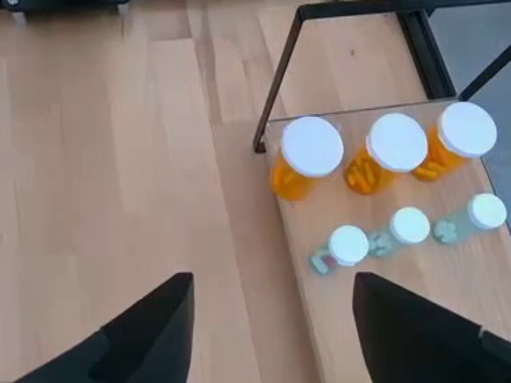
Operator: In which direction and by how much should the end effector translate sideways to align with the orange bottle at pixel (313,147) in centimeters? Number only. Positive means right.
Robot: 5.3
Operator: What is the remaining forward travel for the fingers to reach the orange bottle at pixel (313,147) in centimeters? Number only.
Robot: 21.9
